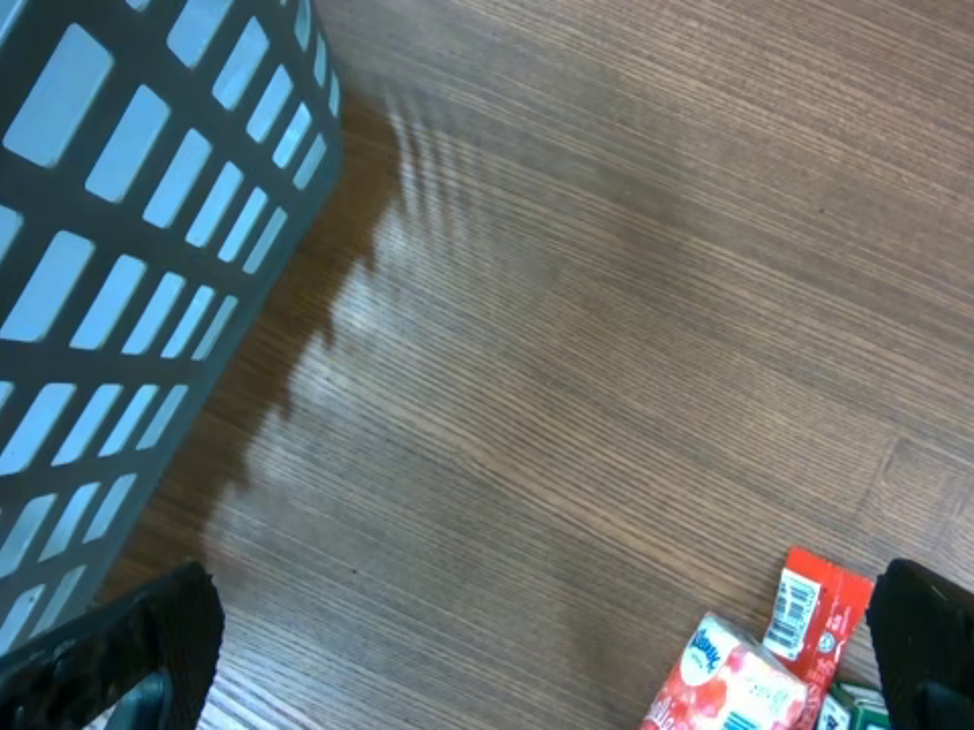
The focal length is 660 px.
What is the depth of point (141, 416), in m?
0.22
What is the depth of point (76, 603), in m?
0.25
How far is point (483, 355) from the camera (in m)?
0.29
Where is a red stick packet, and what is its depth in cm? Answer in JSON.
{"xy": [824, 595], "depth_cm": 27.1}
